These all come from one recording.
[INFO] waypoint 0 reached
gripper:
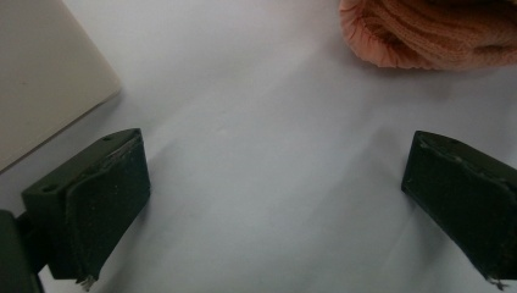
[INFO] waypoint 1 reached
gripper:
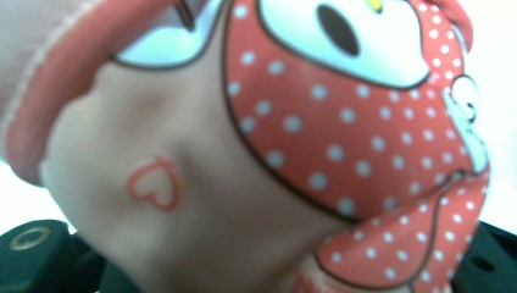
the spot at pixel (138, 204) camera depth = 0.058 m.
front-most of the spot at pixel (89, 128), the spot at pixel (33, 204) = The spot at pixel (89, 128).
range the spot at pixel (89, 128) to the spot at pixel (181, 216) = 0.027 m.
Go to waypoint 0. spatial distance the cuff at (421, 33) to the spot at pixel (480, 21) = 0.016 m.
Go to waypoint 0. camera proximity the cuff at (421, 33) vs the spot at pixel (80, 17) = The cuff at (421, 33).
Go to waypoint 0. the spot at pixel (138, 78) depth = 0.113 m.
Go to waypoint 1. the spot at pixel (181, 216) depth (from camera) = 0.057 m.
